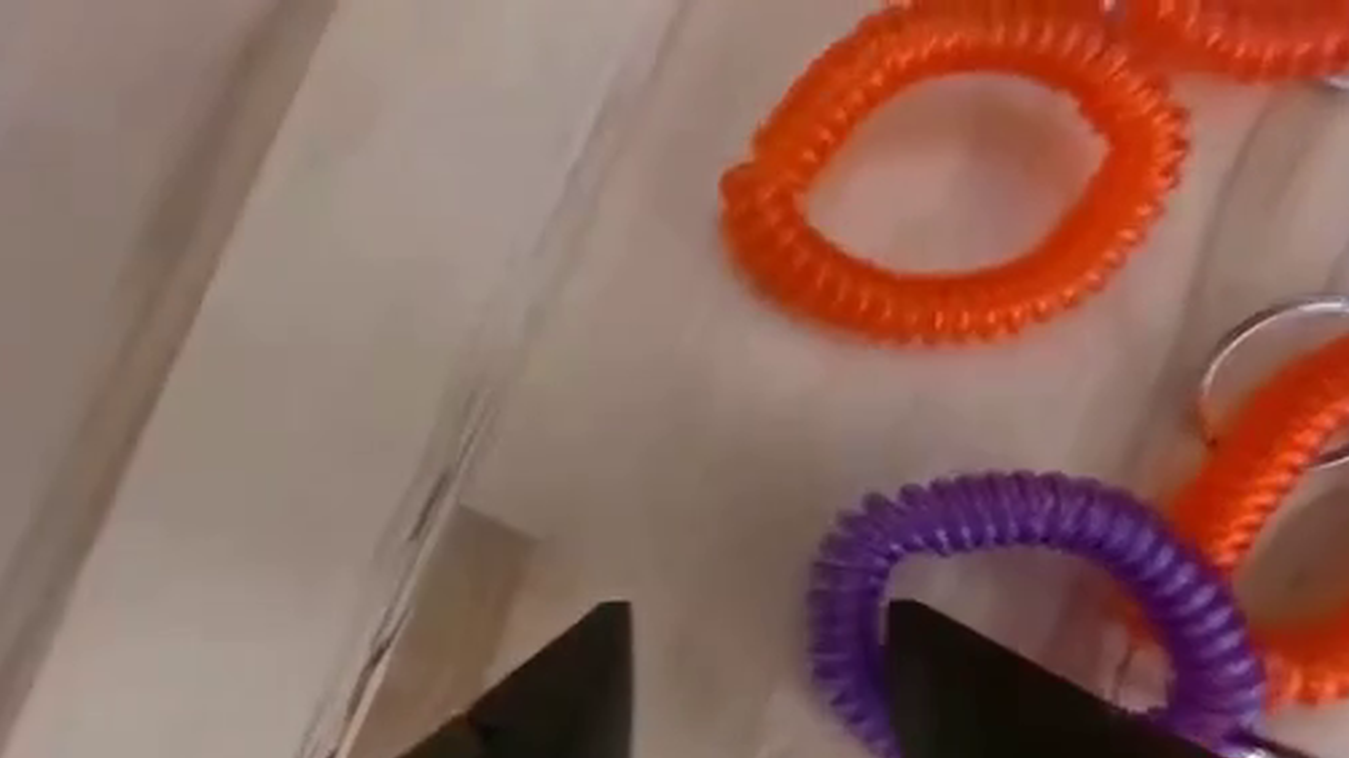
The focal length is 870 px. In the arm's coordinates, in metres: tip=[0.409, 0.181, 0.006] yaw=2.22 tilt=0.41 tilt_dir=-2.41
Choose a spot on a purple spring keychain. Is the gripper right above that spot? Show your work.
Purple spring keychain: pixel (958, 514)
Spot straight below the gripper: (769, 622)
Gap right in the image ≈ 0.022 m
Gap up in the image ≈ 0.014 m
Image right, in the arm's axes = (cos(yaw), sin(yaw)) = (cos(2.22), sin(2.22)) = (-0.605, 0.797)
Image up, in the arm's axes = (-sin(yaw), cos(yaw)) = (-0.797, -0.605)
Move = gap right * image right + gap up * image up = 0.022 * (-0.605, 0.797) + 0.014 * (-0.797, -0.605) = (-0.024, 0.009) m
Target = tip + move = (0.409, 0.181) + (-0.024, 0.009) = (0.385, 0.190) m
Length of the move = sqrt((-0.024)^2 + 0.009^2) = 0.026 m
Lined up (within 0.02 m)? 0.026 >= 0.02, so no
